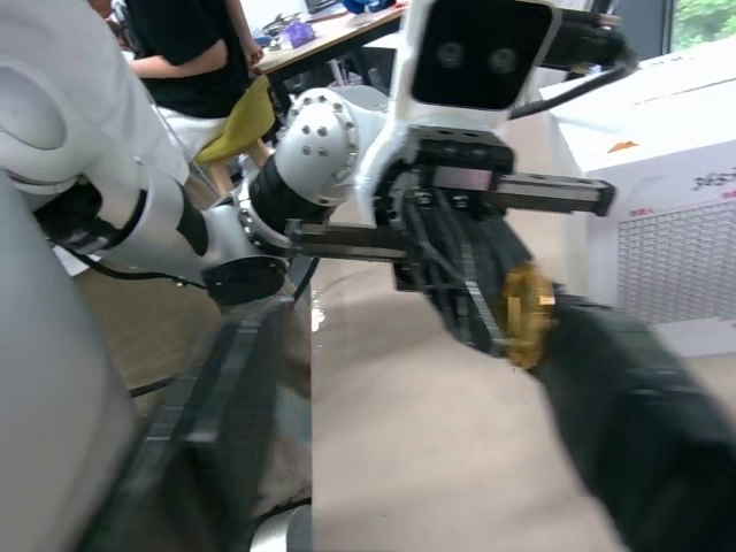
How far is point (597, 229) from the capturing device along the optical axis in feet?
0.74

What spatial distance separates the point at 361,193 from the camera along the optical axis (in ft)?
0.64

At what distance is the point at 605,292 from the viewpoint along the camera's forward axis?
0.25 m

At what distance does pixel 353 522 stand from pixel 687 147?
0.836ft

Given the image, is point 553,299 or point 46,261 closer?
point 553,299

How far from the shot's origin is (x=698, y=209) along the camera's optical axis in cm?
21.2

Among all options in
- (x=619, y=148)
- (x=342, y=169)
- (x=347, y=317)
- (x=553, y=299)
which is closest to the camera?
(x=553, y=299)

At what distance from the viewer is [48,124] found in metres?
0.21

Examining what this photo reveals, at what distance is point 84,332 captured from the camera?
19.8 centimetres

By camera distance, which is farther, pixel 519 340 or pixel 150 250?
pixel 150 250

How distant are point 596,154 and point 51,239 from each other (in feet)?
0.96

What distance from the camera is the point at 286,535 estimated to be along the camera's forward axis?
0.38 meters

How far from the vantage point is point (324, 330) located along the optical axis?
38.7 centimetres

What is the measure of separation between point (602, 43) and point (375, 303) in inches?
10.55

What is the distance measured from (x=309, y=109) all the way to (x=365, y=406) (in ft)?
0.65

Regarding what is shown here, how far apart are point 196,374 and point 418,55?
13.4 centimetres

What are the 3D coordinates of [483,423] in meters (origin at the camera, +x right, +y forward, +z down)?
(0.074, 0.277, 0.089)

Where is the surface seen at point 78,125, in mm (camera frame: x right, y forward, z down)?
(-142, 223, -77)

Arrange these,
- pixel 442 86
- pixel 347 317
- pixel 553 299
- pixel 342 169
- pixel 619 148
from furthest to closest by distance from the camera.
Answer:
pixel 347 317
pixel 342 169
pixel 619 148
pixel 442 86
pixel 553 299

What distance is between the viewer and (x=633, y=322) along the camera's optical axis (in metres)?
0.08

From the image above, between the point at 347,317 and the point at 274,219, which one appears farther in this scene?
the point at 347,317

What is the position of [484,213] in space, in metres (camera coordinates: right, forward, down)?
(0.043, 0.161, -0.023)

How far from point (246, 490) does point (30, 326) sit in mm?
145
